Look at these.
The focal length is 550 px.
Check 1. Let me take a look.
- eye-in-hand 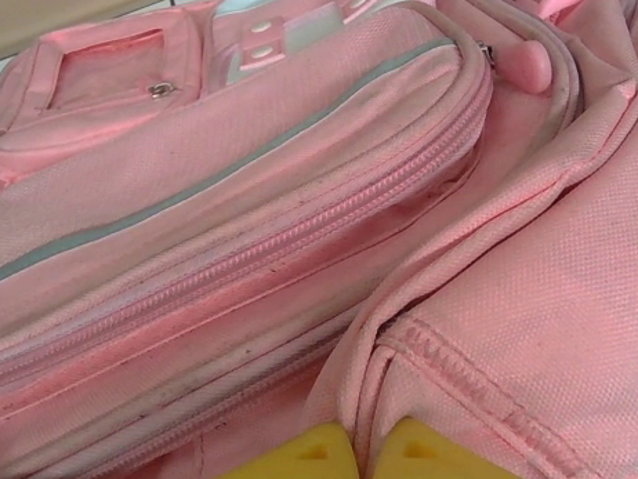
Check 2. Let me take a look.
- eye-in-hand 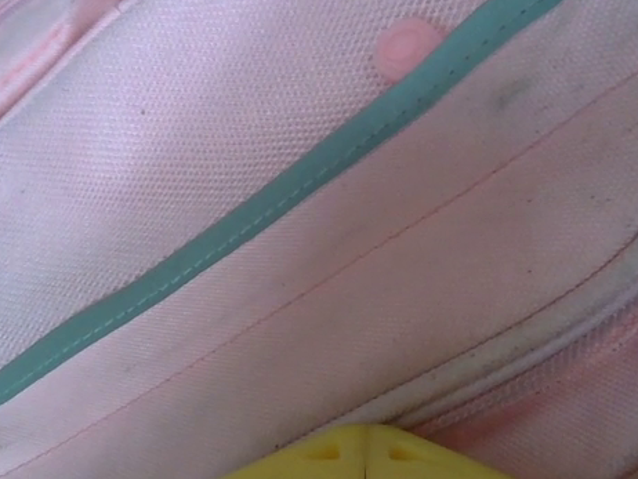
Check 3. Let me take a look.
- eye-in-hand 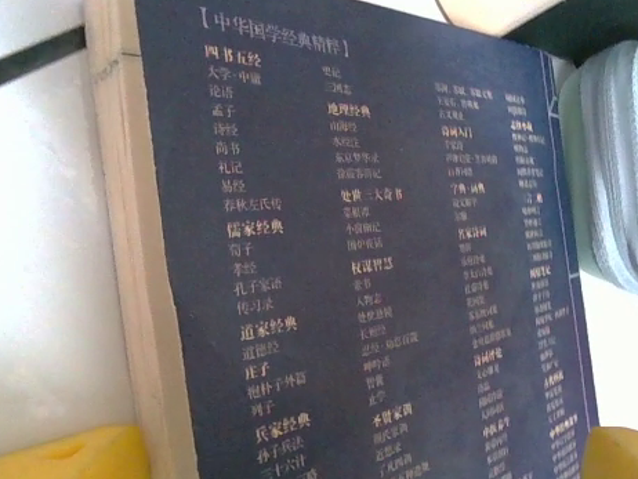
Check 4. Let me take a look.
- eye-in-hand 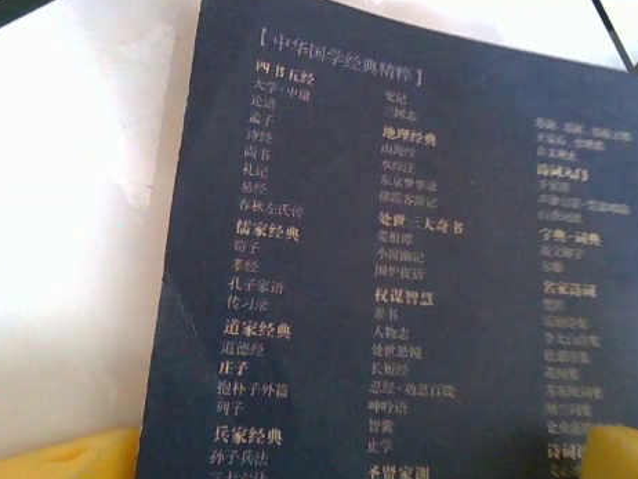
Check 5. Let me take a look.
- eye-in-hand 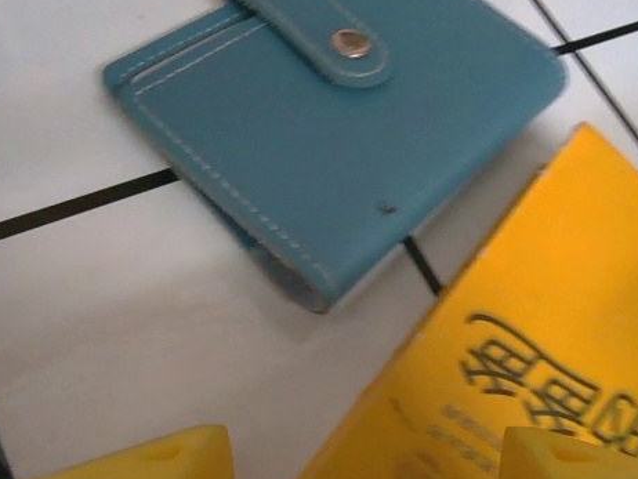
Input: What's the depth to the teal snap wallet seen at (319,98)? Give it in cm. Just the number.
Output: 13.2
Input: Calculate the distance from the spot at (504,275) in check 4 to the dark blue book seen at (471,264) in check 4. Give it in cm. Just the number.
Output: 0.7
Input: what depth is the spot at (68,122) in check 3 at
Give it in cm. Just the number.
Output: 9.8
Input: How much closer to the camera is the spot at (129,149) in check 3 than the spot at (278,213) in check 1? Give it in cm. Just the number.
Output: 8.6
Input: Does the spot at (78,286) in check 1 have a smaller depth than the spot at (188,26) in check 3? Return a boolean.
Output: false
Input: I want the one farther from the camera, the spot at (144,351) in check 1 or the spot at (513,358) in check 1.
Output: spot at (144,351) in check 1
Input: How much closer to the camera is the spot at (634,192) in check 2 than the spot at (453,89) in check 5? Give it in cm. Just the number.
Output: 6.0
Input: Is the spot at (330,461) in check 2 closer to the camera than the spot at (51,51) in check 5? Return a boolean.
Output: true
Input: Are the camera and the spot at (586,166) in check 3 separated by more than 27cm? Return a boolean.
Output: false
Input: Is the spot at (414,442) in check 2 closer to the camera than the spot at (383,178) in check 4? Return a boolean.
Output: true
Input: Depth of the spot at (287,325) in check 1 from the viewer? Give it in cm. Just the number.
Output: 17.8
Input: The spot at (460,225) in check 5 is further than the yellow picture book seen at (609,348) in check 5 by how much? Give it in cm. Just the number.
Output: 2.5
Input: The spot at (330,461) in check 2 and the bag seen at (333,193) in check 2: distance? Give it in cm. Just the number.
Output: 4.9
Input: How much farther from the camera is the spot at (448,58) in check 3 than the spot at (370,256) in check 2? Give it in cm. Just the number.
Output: 2.9
